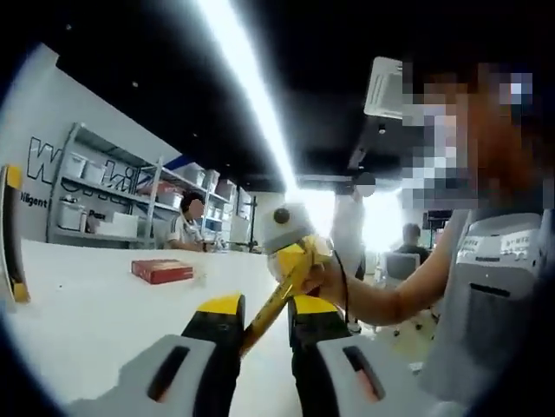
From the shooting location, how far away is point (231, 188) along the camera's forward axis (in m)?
4.741

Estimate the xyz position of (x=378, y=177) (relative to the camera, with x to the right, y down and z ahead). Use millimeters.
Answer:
(2628, -846, 4050)

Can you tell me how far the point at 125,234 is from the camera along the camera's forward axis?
1.818 meters

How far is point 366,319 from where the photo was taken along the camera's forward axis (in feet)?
0.982

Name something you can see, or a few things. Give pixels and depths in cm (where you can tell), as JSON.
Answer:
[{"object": "flat red box", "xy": [162, 271], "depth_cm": 52.5}, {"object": "white table", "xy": [95, 313]}]

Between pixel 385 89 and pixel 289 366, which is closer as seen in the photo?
pixel 289 366

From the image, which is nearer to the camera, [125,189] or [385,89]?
[385,89]

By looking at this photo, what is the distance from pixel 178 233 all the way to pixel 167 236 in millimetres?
127

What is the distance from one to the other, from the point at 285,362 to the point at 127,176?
3.134m

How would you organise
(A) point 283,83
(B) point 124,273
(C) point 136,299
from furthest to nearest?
(A) point 283,83
(B) point 124,273
(C) point 136,299

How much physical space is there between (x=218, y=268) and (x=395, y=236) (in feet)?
14.620

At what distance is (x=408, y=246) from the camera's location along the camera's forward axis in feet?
4.553

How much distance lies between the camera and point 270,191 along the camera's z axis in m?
5.283

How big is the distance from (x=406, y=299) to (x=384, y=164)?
402.7cm

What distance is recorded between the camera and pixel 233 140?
3384 mm

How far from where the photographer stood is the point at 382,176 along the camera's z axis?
3.982 meters

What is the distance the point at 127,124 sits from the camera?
1969mm

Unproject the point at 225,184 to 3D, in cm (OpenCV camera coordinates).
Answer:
(-125.6, -68.8, 460.7)
